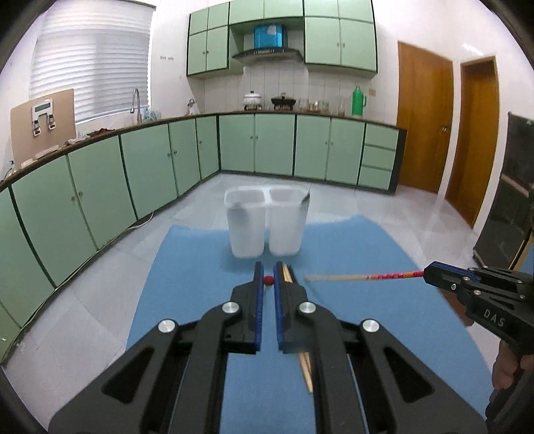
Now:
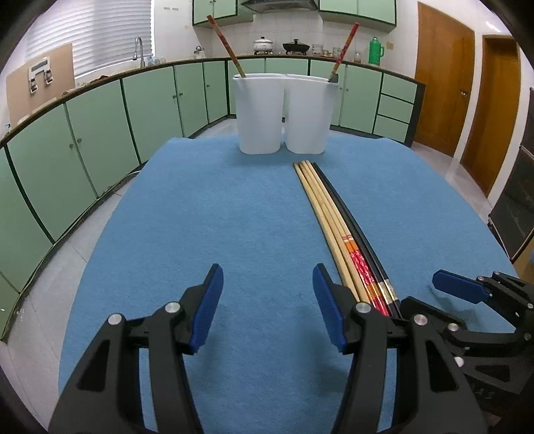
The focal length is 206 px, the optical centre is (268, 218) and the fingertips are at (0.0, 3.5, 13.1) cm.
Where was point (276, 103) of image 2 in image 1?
[258, 221]
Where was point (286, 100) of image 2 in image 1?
[269, 216]
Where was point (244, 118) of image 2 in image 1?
[236, 231]
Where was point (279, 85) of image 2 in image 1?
[263, 208]
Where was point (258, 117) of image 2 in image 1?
[245, 232]
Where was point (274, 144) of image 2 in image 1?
[259, 249]
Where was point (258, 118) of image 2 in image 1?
[245, 233]
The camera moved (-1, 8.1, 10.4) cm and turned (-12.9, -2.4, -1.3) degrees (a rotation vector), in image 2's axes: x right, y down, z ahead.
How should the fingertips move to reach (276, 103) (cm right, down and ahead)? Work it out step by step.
Match in image 1: (258, 221)
Lens distortion: too large to triangulate
Depth ≈ 25.1 cm
Right of the camera ≈ 1.0 cm
Down from the camera ≈ -15.9 cm
Offset = (right, down, depth) − fingertips = (1.0, -15.9, 25.1) − (0.0, 3.5, 13.1) = (1.0, -19.4, 12.0) cm
Between the fingers? no
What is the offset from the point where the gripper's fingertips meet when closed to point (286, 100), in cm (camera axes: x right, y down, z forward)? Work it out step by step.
Match in image 1: (269, 216)
Lens distortion: too large to triangulate
Depth ≈ 25.0 cm
Right of the camera ≈ 2.5 cm
Down from the camera ≈ -16.3 cm
Offset = (right, down, depth) − fingertips = (2.5, -16.3, 25.0) − (0.0, 3.5, 13.1) = (2.5, -19.8, 11.9) cm
Between the fingers? no
